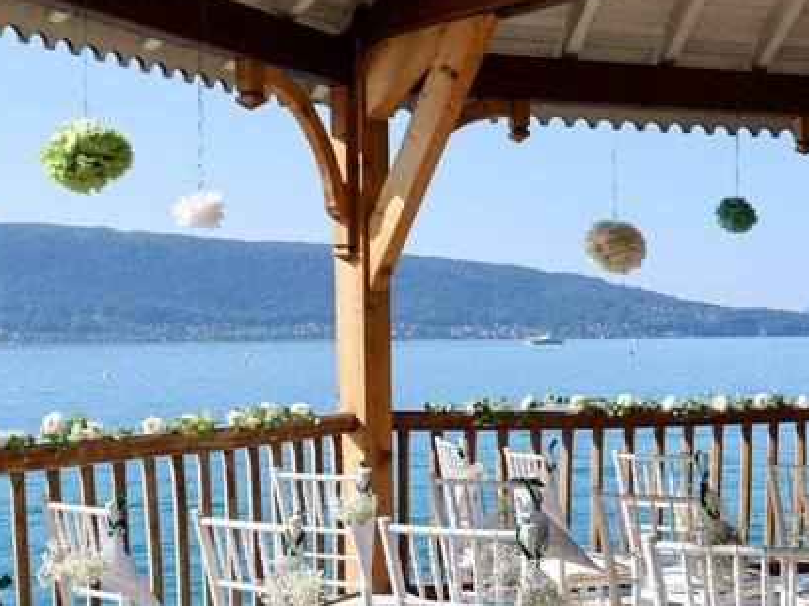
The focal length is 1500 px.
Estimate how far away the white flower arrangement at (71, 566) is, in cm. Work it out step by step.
Edges: (39, 568), (104, 567)
Actual size ≈ 17.5 cm
Size in pixels = √((104 - 39)² + (568 - 567)²) = 65 px
Distance = focal length · actual size / size in pixels = 1500 · 17.5 / 65 = 403.8 cm
